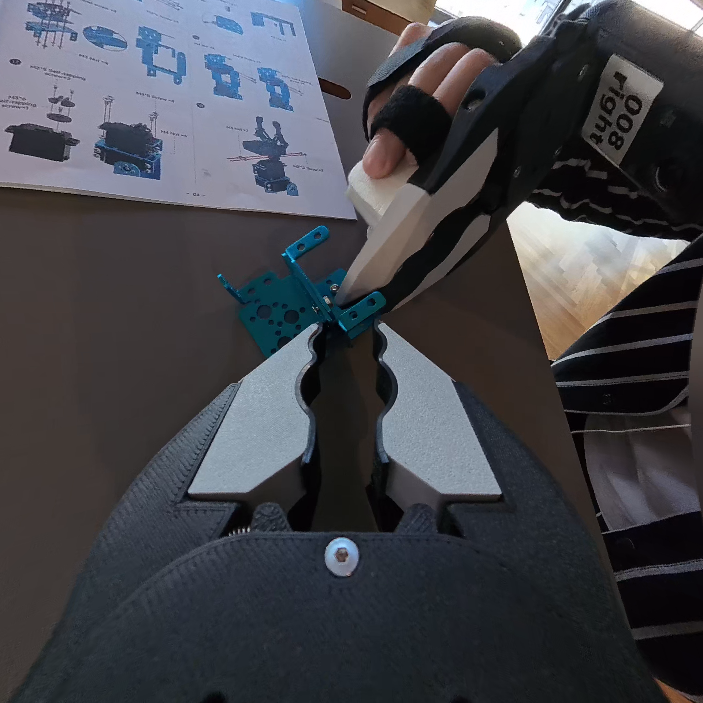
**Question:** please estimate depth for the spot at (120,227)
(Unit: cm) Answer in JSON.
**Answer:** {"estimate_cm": 15.7}

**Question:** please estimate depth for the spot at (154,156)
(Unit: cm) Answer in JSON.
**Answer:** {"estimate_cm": 18.0}

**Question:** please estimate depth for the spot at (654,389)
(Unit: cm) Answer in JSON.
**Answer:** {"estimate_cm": 25.3}

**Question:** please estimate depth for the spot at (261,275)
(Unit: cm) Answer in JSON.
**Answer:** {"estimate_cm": 17.3}

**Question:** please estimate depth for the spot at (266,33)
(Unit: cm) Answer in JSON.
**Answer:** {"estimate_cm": 27.3}

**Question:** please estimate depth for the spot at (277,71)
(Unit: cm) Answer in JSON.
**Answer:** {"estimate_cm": 25.5}

